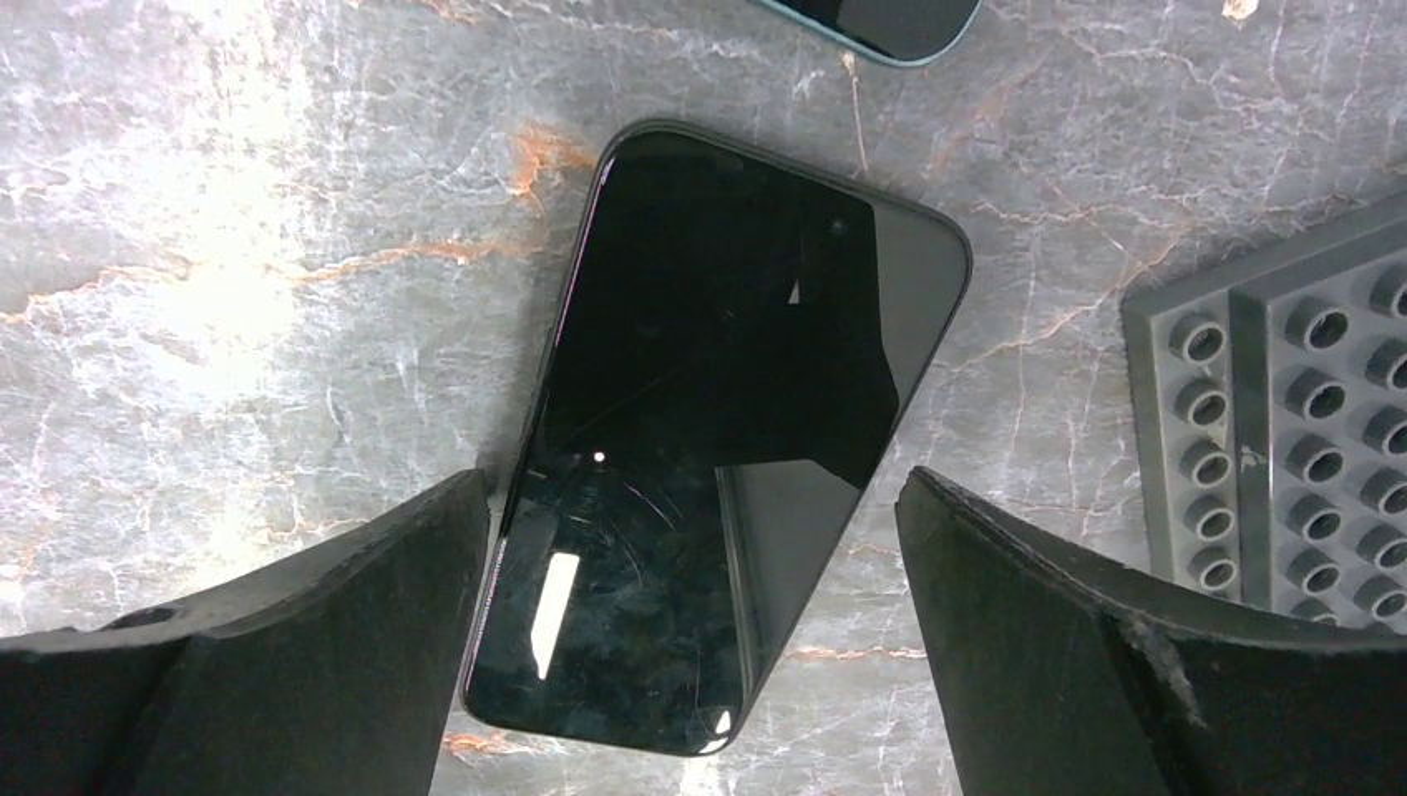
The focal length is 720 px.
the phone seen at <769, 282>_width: 7.1 cm
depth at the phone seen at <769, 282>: 13.2 cm
